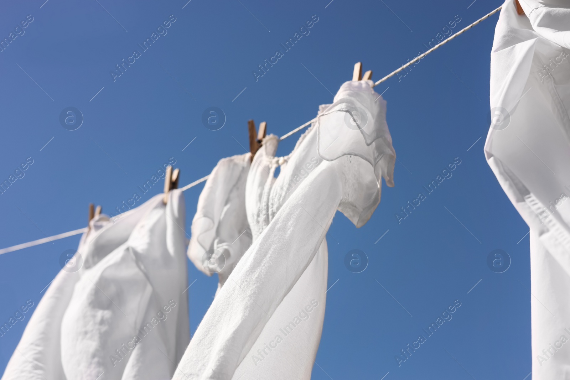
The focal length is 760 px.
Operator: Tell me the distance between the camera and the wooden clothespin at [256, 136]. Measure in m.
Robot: 1.30 metres.
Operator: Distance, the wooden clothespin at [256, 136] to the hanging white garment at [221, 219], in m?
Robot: 0.17 metres.
